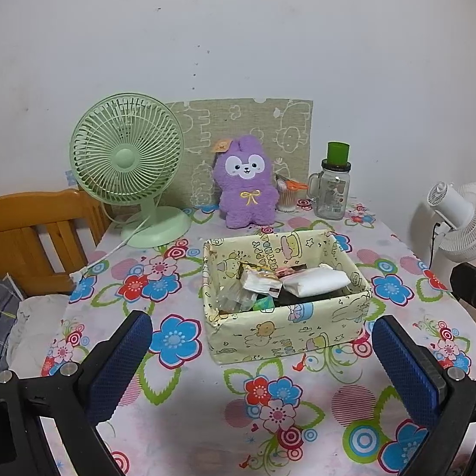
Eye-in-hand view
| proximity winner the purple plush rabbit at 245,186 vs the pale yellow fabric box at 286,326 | The pale yellow fabric box |
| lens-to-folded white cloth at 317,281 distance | 314 mm |
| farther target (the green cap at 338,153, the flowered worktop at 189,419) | The green cap |
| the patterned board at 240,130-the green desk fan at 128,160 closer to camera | The green desk fan |
